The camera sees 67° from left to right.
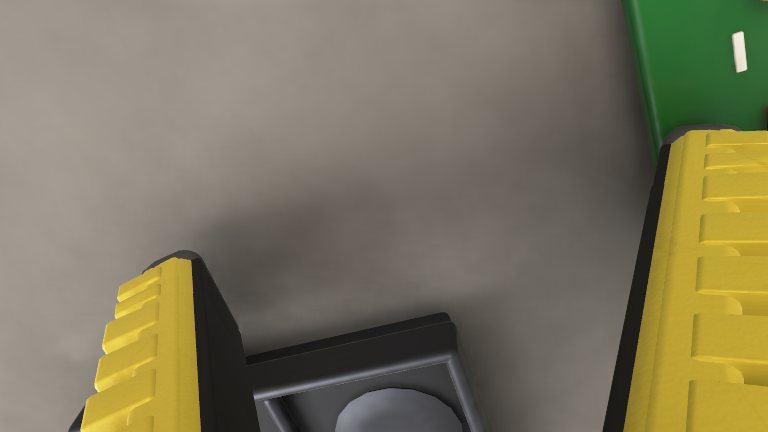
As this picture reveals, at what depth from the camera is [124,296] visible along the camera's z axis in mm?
132

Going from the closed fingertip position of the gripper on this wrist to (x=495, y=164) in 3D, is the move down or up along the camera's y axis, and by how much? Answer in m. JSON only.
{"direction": "up", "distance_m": 0.019}

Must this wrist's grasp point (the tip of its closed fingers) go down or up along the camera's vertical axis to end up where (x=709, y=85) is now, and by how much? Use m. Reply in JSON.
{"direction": "up", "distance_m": 0.033}

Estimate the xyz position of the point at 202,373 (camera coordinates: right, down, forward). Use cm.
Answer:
(-3.1, 2.7, 10.0)

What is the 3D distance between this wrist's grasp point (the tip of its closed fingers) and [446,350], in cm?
2.6

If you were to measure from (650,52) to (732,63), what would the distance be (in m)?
0.017

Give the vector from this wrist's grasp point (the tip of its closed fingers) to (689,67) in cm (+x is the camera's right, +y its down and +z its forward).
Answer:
(5.1, -3.7, -2.3)

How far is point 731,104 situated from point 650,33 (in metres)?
0.024

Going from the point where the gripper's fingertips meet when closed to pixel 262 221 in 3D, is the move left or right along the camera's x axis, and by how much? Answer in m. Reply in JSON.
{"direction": "left", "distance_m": 0.041}

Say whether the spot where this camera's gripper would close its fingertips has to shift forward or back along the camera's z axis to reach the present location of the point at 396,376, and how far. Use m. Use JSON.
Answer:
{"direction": "forward", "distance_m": 0.023}

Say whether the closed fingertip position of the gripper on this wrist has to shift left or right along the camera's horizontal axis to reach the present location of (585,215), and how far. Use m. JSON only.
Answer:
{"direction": "right", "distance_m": 0.039}

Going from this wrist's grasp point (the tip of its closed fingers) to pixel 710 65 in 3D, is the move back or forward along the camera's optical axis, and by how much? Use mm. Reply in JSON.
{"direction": "back", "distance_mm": 23}

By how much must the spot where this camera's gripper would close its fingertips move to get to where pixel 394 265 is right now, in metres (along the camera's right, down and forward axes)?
(-0.007, 0.006, 0.014)

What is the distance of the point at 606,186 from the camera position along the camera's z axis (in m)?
0.139

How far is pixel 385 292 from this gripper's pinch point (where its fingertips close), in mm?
25

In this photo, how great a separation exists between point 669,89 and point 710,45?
0.011 m

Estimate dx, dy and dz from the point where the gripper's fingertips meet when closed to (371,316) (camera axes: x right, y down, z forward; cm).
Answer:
(-1.4, 2.1, 2.2)

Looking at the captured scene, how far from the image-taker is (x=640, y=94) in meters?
0.125

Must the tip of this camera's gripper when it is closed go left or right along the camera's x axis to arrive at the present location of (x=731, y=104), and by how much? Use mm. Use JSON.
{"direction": "right", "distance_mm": 62}

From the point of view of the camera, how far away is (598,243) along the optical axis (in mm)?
147
